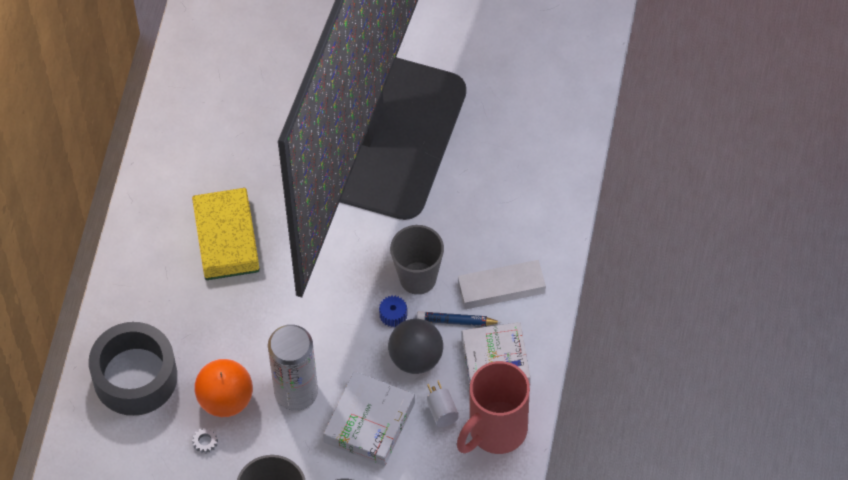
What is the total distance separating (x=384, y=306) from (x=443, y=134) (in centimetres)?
25.8

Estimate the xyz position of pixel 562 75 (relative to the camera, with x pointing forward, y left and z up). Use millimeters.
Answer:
(3605, -177, 210)

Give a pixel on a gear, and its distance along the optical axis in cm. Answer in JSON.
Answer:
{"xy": [393, 311], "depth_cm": 342.7}

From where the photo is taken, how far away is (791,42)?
14.368 feet

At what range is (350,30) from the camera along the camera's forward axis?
3190 mm

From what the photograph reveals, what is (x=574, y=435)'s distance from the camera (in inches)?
160.26

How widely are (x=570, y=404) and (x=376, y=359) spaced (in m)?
0.733

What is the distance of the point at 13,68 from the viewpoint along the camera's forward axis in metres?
3.679

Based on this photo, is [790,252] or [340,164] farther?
[790,252]

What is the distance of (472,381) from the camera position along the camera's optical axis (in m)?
3.281

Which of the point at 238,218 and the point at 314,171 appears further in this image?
the point at 238,218

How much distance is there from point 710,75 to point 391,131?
93.8 cm

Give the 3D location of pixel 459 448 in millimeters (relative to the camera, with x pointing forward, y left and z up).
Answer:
(3298, -41, -244)

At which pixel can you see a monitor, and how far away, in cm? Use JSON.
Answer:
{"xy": [362, 127], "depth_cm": 341.3}

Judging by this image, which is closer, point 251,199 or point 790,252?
point 251,199

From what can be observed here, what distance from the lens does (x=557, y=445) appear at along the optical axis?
4064mm

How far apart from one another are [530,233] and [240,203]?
0.361 m

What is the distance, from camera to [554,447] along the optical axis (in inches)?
159.93

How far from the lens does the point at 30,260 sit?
394.2 cm
